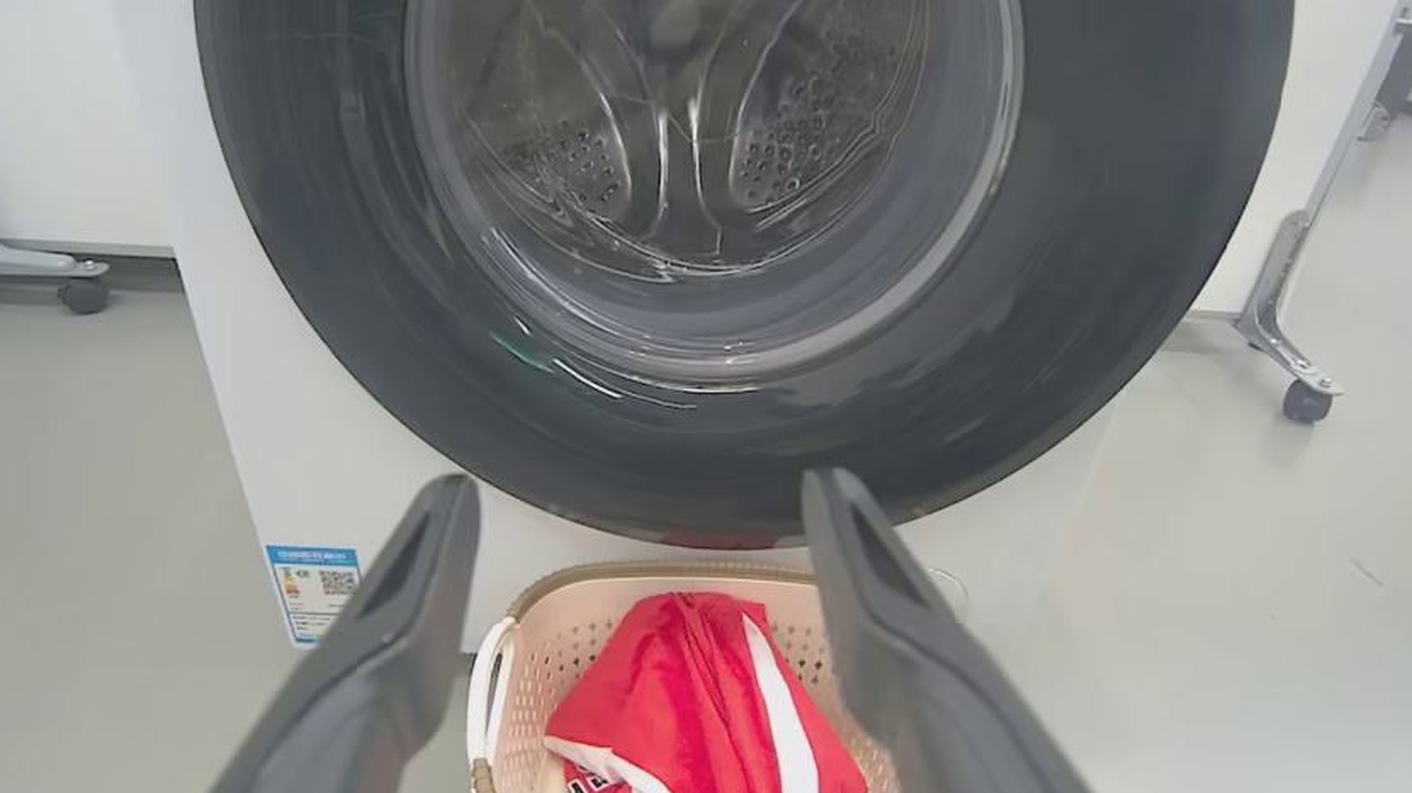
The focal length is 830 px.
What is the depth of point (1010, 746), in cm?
6.3
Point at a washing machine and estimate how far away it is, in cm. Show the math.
Location: (707, 78)
Edge pixels: (169, 199), (1244, 199)
Apparent size = 1244 − 169 = 1075 px
True size ≈ 55.4 cm
Depth = focal length × true size ÷ apparent size = 830 × 55.4 ÷ 1075 = 42.8 cm
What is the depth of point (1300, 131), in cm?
102.8
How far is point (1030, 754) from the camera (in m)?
0.063
